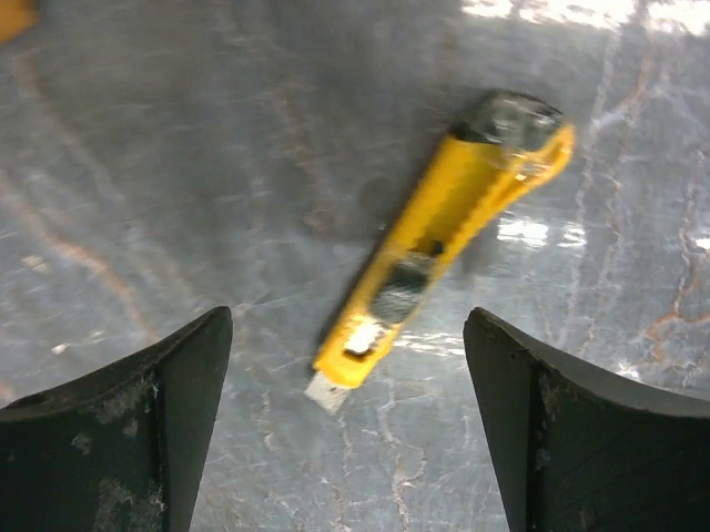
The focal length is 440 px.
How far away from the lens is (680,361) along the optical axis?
17.1 cm

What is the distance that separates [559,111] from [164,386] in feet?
0.41

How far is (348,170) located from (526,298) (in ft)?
0.27

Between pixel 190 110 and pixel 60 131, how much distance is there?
0.05 meters

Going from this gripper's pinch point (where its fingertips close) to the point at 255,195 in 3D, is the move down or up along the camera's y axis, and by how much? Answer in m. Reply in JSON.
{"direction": "up", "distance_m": 0.042}

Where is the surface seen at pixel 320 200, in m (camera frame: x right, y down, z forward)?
(-0.011, -0.023, 0.147)

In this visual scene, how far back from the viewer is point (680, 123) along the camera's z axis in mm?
124

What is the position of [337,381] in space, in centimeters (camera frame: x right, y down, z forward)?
(-0.6, 4.8, 18.1)

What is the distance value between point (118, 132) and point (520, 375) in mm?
140

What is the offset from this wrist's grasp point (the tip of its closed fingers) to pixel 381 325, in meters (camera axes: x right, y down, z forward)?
(0.012, 0.004, 0.012)

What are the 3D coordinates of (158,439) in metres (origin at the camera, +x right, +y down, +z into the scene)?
(-0.042, 0.037, 0.093)

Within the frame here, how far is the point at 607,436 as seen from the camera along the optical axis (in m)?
0.07

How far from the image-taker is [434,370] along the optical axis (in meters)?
0.19

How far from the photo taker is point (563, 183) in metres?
0.14

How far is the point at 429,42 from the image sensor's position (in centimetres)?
11.8

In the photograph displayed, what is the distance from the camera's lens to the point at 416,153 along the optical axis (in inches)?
5.33

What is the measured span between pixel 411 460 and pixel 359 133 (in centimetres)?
16.9

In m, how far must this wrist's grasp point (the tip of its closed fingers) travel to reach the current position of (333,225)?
0.03

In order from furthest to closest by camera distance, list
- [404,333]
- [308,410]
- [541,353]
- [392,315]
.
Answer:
[308,410], [404,333], [392,315], [541,353]

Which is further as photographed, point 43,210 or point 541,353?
point 43,210

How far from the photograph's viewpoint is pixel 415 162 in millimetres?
137

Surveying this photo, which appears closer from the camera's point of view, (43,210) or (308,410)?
(43,210)

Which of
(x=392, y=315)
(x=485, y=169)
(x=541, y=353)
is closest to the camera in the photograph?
(x=541, y=353)

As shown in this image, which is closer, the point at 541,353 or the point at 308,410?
the point at 541,353

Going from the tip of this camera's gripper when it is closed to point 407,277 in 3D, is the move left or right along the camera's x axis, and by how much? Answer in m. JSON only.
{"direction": "right", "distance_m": 0.021}

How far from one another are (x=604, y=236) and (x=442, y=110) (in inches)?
2.77

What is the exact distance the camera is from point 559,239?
14.7cm
